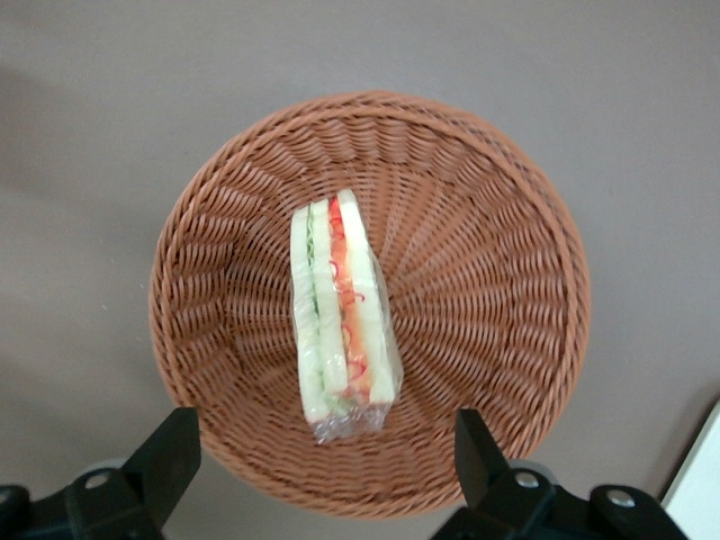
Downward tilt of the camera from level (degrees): 81 degrees
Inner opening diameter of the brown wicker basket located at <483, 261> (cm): 27 cm
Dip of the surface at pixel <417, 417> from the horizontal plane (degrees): 3 degrees
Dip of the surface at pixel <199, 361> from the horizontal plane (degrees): 60 degrees
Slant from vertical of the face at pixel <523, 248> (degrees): 25 degrees
